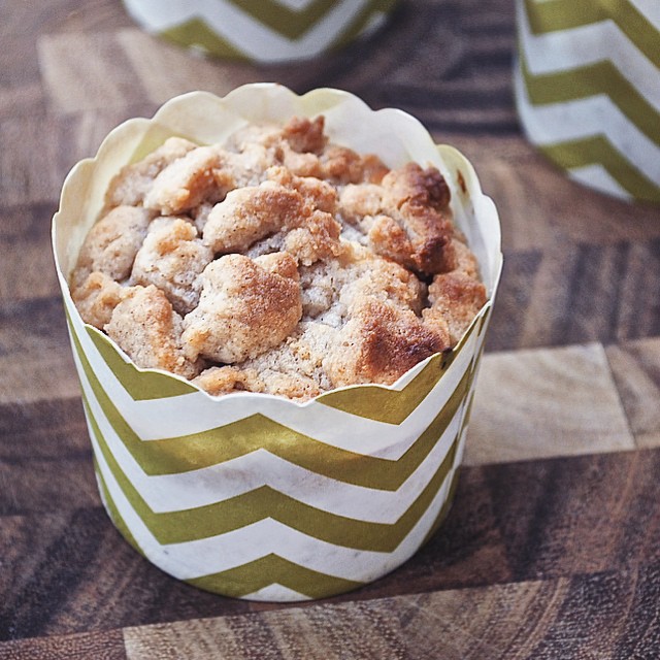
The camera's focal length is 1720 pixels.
The muffin at (275,365) sits 26.2 cm from the camera.
The muffin at (275,365) has a width of 6.5 cm.
The true width of the paper baking cup at (271,448) is 6.0 cm.
The paper baking cup at (271,448) lies at roughly 25.4 cm from the camera.
Judging from the image, the coffee cake muffin at (277,265) is about 6.3 cm long.
